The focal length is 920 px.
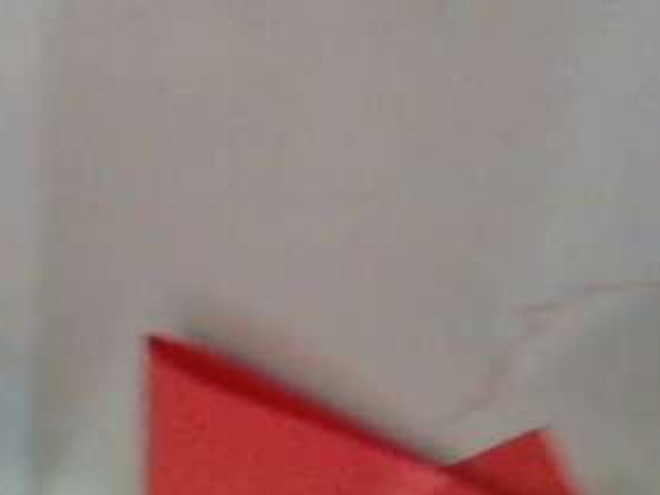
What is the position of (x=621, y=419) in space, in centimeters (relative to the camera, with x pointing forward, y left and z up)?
(11.4, -3.5, -2.1)

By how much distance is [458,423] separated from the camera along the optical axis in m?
0.130

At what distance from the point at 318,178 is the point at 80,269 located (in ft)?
0.234

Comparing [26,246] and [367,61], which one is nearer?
[367,61]

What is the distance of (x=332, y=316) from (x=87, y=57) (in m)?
0.078

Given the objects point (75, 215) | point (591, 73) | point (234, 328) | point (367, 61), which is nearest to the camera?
point (591, 73)

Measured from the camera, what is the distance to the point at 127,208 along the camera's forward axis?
177mm

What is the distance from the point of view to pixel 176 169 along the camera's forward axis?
16.5cm

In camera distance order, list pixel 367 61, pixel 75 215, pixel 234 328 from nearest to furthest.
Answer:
pixel 367 61
pixel 234 328
pixel 75 215

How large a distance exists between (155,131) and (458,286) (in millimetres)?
70

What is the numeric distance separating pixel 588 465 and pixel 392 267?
3.8 centimetres

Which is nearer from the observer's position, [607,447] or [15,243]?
[607,447]

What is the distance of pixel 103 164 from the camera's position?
0.181 metres

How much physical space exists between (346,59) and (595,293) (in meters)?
0.049

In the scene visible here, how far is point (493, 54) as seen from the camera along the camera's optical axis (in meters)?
0.120

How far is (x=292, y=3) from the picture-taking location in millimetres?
142

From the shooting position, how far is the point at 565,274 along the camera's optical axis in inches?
4.59

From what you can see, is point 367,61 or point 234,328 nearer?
point 367,61

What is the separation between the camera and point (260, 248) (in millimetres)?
153

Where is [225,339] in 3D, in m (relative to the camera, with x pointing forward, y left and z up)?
(0.161, 0.019, -0.016)

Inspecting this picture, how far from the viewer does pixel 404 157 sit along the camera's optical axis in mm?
131

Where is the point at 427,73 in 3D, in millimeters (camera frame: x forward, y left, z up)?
(127, -13, 23)

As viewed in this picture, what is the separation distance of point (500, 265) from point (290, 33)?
1.95 inches
